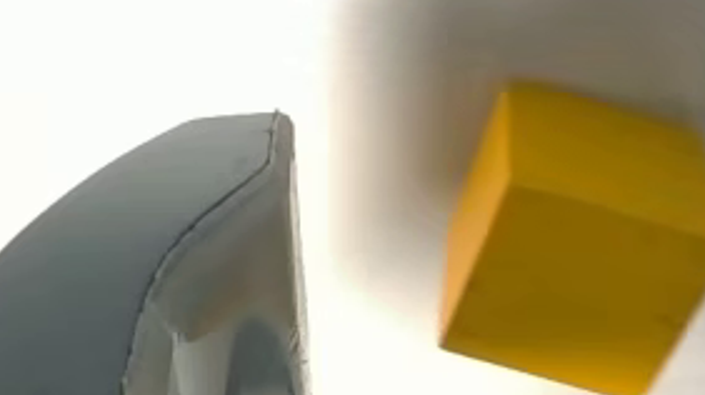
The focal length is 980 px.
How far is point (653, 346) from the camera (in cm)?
17.6
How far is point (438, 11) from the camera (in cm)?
19.1
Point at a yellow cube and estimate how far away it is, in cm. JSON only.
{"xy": [591, 236], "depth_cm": 16.6}
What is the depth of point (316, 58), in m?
0.201
